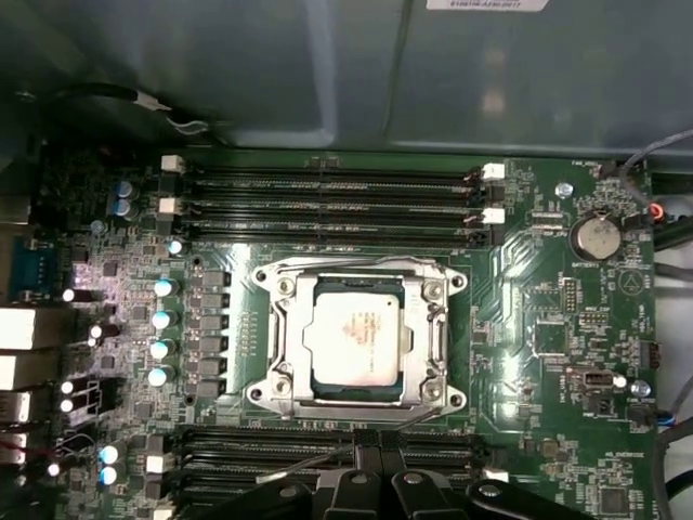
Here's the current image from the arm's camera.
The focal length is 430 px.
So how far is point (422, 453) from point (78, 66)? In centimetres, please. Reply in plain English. Between point (422, 453) and point (78, 66), the distance is 20.7 cm.
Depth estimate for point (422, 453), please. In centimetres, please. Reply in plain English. The range from the camera to point (422, 453) is 19.6 cm.
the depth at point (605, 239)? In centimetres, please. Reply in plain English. In camera coordinates, point (605, 239) has a depth of 20.1 cm.
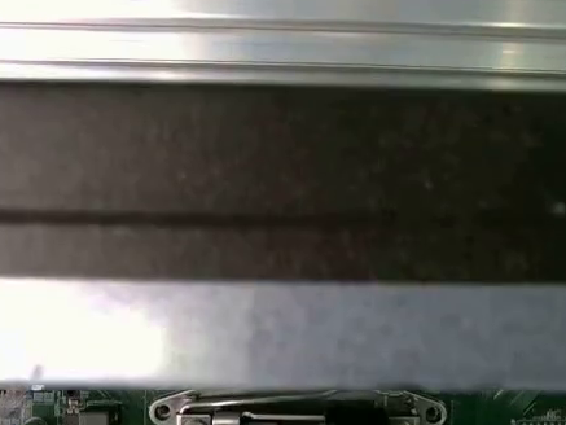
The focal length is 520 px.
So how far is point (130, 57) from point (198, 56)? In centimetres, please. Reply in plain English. Between point (130, 57) and point (198, 56), the distance is 2.8 cm.
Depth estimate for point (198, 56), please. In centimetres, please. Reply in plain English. The range from the camera to point (198, 56) is 21.1 cm.
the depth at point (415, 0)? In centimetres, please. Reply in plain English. In camera coordinates, point (415, 0) has a depth of 20.5 cm.
